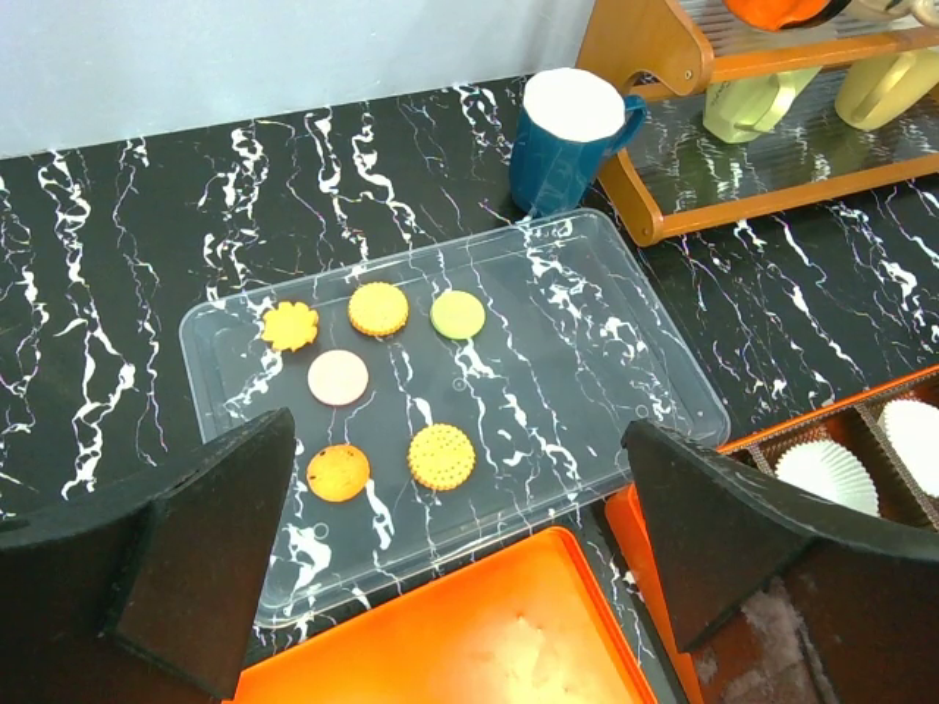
If the photo were cut along a vertical line running between the orange lid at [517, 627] and the chip cookie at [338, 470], which piece would hold the chip cookie, the right or left one?
Left.
From the camera's view, which way should the chip cookie be slid if it is meant to get closer to the orange lid sideways: right or left?
Right.
Taking leftward in the camera view as positive, is the sideways position of the blue mug minus that of the gripper negative or positive?
Negative.
Would nudging the blue mug a little to the left in the camera's view make the gap between the blue mug and the gripper smaller or larger?
Smaller.
